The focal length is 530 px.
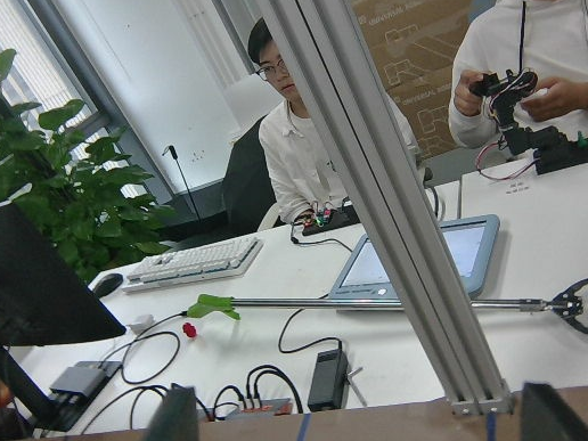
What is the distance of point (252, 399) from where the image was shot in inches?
33.71

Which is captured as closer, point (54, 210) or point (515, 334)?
point (515, 334)

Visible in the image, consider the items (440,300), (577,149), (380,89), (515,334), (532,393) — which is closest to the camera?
(532,393)

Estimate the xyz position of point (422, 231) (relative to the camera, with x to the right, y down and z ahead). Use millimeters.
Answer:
(116, 10, 478)

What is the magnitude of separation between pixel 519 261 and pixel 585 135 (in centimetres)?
42.7

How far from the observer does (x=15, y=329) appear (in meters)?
1.12

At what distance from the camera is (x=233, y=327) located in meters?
1.12

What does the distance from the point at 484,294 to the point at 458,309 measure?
37.5 cm

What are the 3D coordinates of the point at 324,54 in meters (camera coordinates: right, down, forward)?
(0.024, -0.130, 0.409)

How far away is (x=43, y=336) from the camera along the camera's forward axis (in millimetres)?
1100

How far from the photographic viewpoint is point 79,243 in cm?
282.9

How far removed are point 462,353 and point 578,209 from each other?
0.53m

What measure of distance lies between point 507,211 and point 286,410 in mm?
561

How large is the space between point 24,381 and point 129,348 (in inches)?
8.90

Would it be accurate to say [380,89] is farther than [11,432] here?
No

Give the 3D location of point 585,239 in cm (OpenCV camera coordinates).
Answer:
(47.8, 3.2, 85.2)

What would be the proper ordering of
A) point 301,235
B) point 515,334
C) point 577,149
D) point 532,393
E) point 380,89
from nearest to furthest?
point 532,393, point 380,89, point 515,334, point 577,149, point 301,235

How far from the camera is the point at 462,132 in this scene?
1.48 metres

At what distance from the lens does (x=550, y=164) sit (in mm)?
1058

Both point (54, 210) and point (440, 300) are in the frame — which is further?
point (54, 210)

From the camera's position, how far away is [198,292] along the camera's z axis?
4.327 ft

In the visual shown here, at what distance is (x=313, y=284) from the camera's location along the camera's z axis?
110.9 centimetres

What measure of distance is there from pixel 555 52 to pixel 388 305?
860 millimetres
